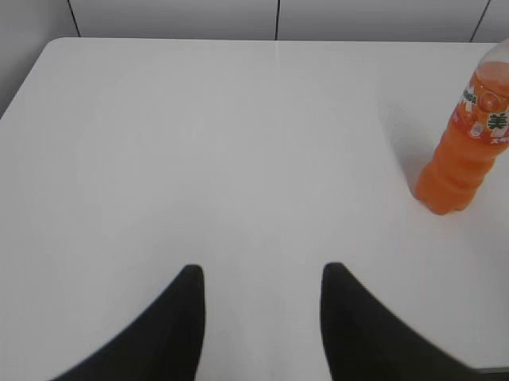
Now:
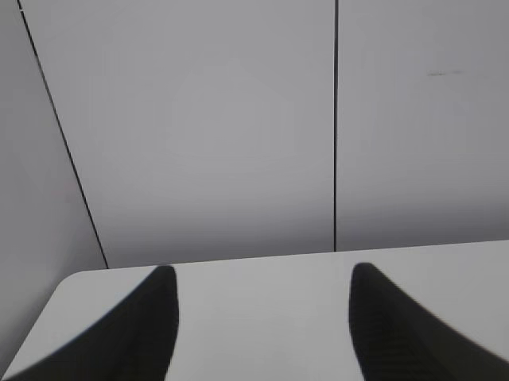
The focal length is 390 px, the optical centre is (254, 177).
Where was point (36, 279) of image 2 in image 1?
[29, 31]
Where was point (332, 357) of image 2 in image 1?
[259, 91]
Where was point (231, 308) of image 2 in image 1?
[190, 63]
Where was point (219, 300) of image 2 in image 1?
[181, 58]
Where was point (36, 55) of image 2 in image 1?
out of view
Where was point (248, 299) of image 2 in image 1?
[203, 59]
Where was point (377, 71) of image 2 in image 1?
out of view
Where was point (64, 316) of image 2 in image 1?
[56, 58]
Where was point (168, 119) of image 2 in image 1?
out of view
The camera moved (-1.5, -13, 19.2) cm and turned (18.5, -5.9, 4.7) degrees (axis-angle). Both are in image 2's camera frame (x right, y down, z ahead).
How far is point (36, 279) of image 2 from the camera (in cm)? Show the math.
Same point in image 1: (29, 31)
Lens distortion: small
Corrected for the turn = (29, 31) rotated by (-18.5, 5.9, -4.7) degrees = (85, 182)
Parallax in y = 182 - 279 = -97 px
Pixels from centre = 182 - 177 = 5 px
Depth = (focal length · move down - pixels from centre · move ahead) / parallax = (390 · (-13) - 5 · 19.2) / (-97) = (-5070 - 96) / (-97) = -5166 / (-97) = 53.3 cm
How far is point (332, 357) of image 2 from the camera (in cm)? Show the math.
Same point in image 1: (259, 91)
Lens distortion: small
Corrected for the turn = (259, 91) rotated by (-18.5, 5.9, -4.7) degrees = (297, 216)
Parallax in y = 216 - 357 = -141 px
Pixels from centre = 216 - 177 = 39 px
Depth = (focal length · move down - pixels from centre · move ahead) / parallax = (390 · (-13) - 39 · 19.2) / (-141) = (-5070 - 748.8) / (-141) = -5818.8 / (-141) = 41.3 cm
